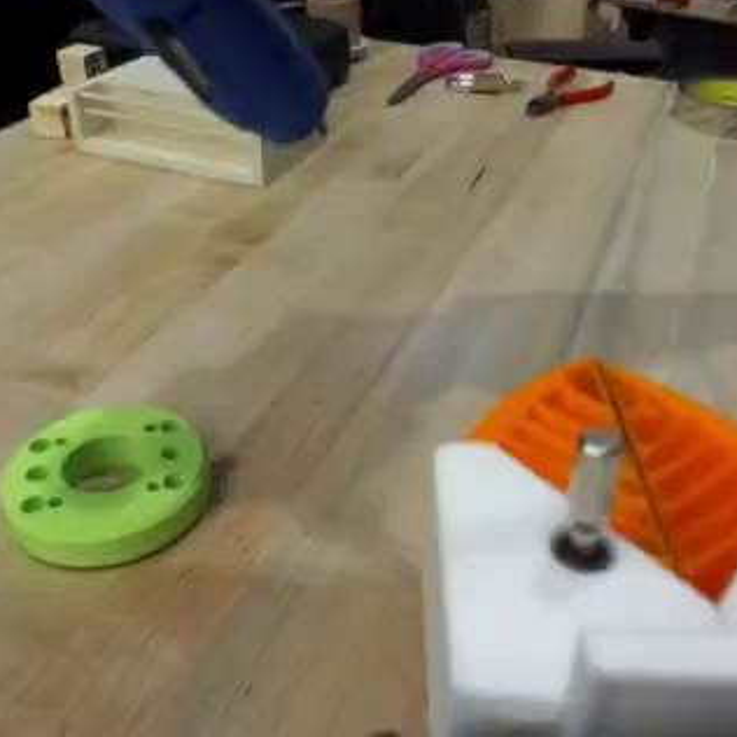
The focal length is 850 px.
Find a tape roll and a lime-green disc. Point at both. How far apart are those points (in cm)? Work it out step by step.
Tape roll: pixel (735, 108), depth ≈ 77.2 cm
Lime-green disc: pixel (108, 472), depth ≈ 39.6 cm
Offset across the image ≈ 51.7 cm
Depth offset = 77.2 - 39.6 = 37.6 cm
Total distance = √(offset across the image² + depth offset²) = √(51.7² + 37.6²) = 63.9 cm
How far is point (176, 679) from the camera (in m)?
0.312
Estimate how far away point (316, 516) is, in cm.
38.2
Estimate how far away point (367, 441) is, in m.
0.423
